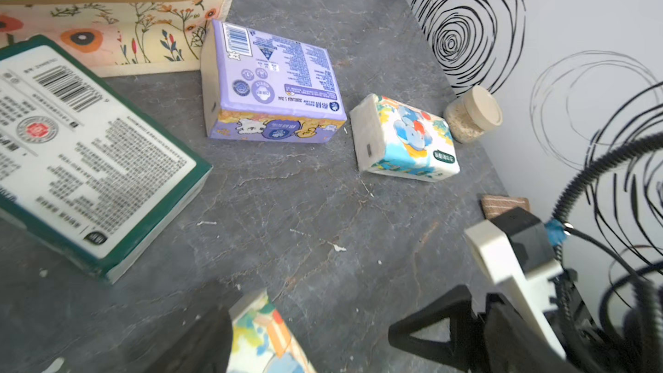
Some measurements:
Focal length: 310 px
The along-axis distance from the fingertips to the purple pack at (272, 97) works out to 22.1 centimeters.
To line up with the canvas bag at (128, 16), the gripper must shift left.
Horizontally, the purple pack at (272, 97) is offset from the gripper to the left.
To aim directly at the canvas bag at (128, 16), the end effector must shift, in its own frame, up.
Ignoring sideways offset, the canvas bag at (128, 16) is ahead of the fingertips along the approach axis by 20.8 centimeters.
